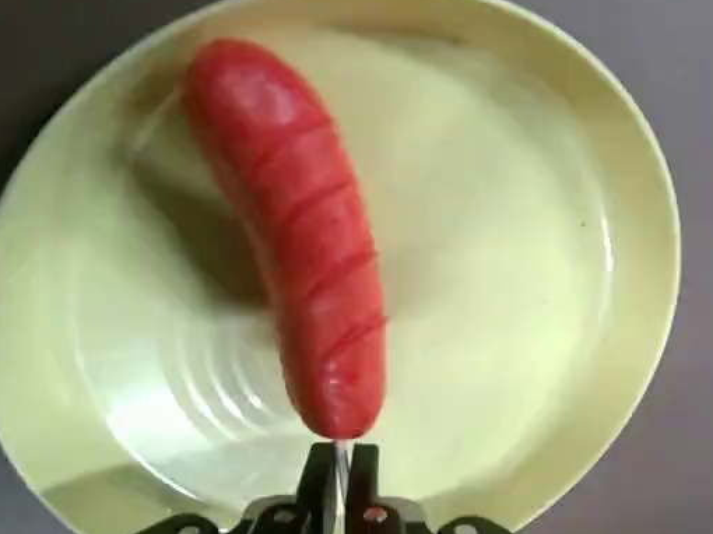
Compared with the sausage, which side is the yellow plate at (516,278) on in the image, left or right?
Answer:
right
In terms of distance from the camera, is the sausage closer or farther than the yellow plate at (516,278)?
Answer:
closer
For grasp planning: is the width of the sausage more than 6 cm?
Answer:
no
